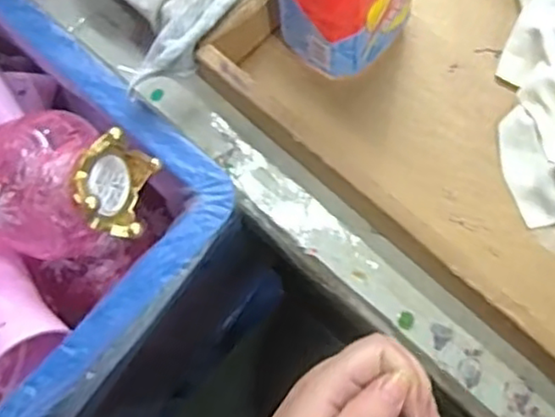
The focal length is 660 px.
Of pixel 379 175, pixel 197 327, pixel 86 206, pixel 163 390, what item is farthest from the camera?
pixel 163 390

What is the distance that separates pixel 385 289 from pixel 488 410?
0.313 ft

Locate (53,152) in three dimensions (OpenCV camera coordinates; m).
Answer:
(-0.132, -0.037, 0.417)

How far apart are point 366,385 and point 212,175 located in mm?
178

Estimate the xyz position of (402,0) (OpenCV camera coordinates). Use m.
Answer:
(0.085, -0.142, 0.430)

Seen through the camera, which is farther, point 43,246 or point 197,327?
point 197,327

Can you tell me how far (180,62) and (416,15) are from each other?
18.7 cm

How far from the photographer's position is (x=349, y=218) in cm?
46.0

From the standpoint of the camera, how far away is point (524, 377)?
424 millimetres

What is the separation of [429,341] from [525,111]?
17.2 cm

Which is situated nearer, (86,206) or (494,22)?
(86,206)

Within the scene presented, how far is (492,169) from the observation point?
45.1cm

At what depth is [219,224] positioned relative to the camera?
44.2 centimetres

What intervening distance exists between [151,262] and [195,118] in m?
0.112

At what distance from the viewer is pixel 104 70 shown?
0.485 meters

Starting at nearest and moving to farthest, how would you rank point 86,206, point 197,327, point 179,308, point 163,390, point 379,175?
point 86,206, point 379,175, point 179,308, point 197,327, point 163,390

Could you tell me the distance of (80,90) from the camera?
1.584ft

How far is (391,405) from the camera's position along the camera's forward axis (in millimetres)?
339

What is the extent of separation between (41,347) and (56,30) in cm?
21.6

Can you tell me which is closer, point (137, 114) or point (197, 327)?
point (137, 114)

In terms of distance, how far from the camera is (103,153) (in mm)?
417

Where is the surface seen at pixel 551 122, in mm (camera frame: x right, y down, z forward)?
(194, -60, 444)

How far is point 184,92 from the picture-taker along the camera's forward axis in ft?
1.632
